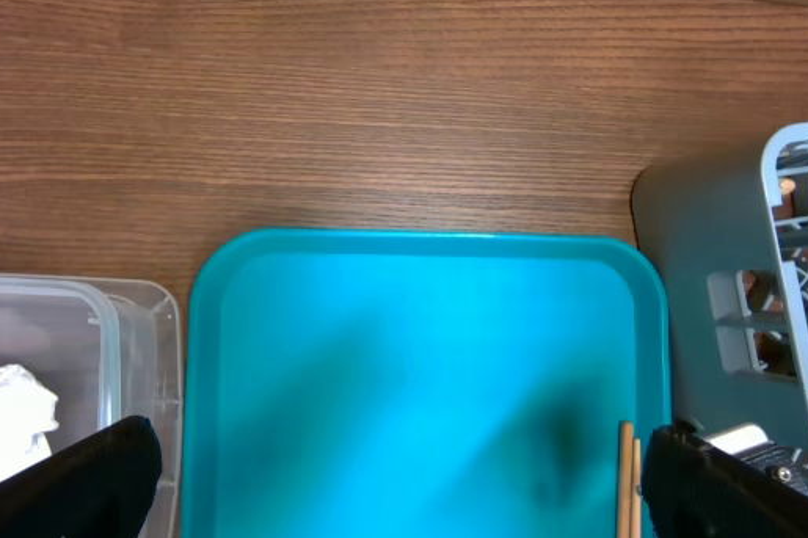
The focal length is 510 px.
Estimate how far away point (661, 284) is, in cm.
33.7
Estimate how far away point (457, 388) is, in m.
0.324
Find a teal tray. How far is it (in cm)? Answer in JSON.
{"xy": [424, 366], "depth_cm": 32.2}
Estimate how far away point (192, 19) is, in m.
0.318
